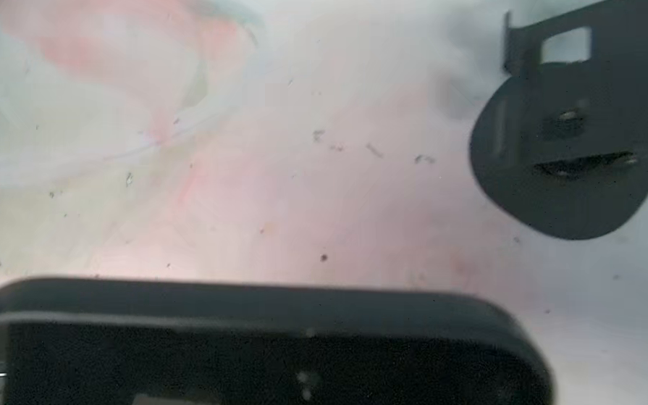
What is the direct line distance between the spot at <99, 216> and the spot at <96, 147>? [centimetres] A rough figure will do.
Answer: roughly 4 centimeters
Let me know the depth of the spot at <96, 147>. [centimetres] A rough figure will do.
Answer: roughly 27 centimeters
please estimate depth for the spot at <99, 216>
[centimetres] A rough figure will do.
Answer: roughly 26 centimeters
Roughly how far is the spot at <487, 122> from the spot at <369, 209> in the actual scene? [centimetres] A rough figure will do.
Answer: roughly 7 centimeters
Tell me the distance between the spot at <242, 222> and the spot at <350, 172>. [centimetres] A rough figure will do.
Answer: roughly 6 centimeters
